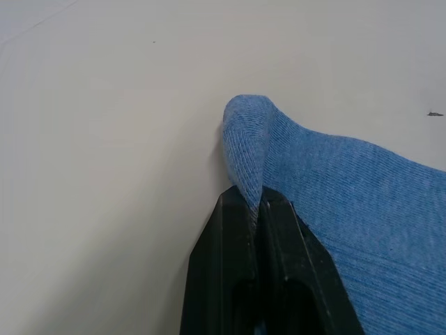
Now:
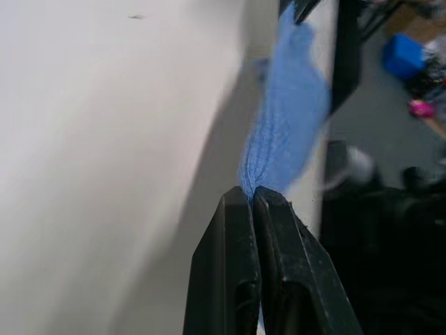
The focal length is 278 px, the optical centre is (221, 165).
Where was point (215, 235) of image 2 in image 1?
on the gripper
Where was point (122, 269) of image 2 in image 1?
out of view
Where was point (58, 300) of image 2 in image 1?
out of view
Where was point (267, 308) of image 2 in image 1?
on the gripper
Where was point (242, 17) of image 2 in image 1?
out of view
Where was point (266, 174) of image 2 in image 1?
moved
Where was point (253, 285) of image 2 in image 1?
on the gripper
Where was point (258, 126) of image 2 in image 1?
moved
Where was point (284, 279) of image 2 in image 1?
on the gripper
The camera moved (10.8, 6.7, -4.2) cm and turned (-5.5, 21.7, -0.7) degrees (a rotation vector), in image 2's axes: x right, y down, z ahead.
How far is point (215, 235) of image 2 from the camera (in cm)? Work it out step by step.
In image 1: it moves with the camera, so can't triangulate
Depth ~ 6.8 cm
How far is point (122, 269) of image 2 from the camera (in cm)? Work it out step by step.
In image 1: out of view, so can't triangulate
Depth ~ 11.8 cm
